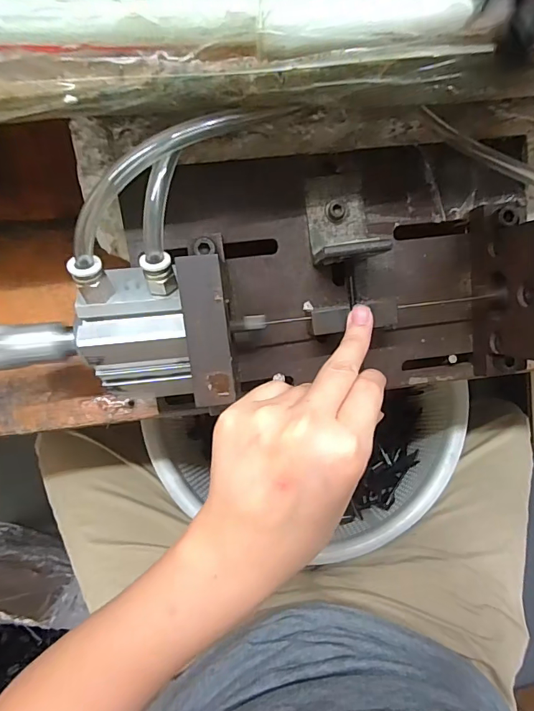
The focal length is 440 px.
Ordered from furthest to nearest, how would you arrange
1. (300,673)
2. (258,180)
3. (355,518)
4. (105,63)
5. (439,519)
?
1. (355,518)
2. (439,519)
3. (300,673)
4. (258,180)
5. (105,63)

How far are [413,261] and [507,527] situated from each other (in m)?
0.34

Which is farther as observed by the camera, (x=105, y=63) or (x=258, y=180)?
(x=258, y=180)

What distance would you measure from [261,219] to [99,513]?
1.052ft

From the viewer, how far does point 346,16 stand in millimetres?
182

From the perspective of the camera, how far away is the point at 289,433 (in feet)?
0.58

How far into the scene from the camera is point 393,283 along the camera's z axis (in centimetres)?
27.7

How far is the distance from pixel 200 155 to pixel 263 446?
0.19 m

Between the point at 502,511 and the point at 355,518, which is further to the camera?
the point at 355,518

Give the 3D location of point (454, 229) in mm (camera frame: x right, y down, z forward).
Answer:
(121, -78, 279)

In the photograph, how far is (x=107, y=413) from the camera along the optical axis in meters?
0.30

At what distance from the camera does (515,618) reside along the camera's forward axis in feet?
1.28

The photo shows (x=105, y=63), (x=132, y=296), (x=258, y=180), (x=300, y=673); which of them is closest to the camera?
(x=105, y=63)

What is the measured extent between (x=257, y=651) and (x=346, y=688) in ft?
0.29

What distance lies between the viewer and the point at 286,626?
36.0cm

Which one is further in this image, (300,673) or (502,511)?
(502,511)

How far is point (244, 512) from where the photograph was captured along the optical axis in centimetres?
18.7

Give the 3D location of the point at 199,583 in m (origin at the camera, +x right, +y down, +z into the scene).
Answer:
(-0.030, 0.106, 0.194)

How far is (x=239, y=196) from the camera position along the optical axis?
271 millimetres

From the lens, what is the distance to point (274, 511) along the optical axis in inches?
7.14

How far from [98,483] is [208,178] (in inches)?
12.52

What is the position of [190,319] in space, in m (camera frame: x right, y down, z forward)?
(-0.034, -0.015, 0.210)

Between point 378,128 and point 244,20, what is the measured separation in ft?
0.42
